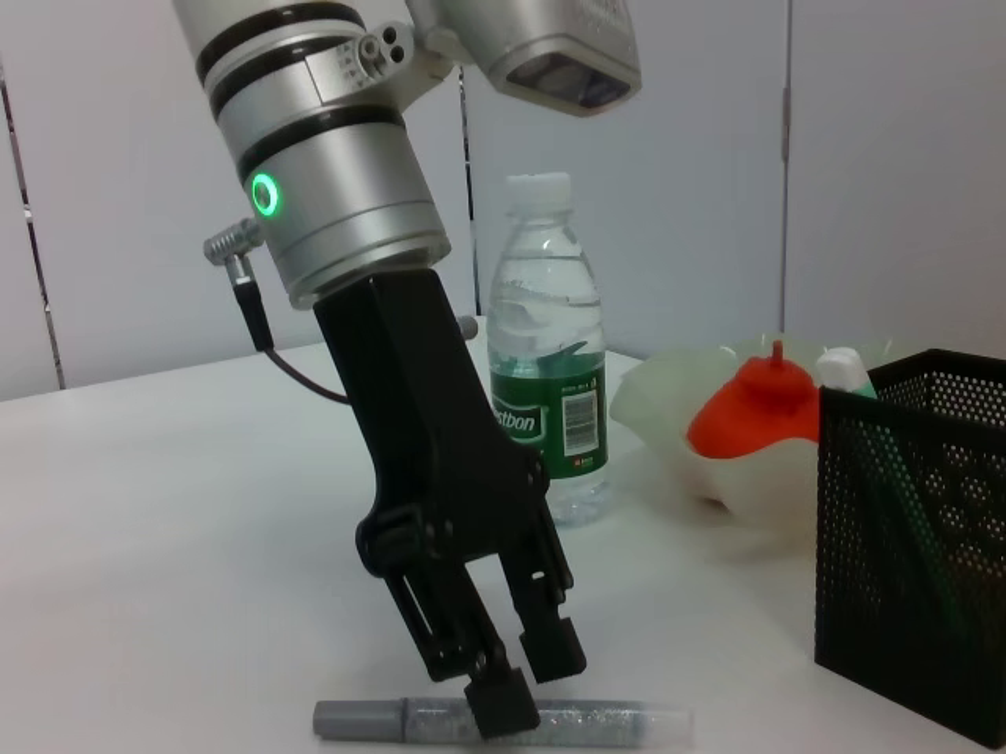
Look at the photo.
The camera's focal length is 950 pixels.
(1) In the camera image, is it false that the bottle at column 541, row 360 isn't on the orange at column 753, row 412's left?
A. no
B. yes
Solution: B. yes
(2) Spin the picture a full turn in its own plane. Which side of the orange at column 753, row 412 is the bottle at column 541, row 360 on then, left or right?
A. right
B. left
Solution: B. left
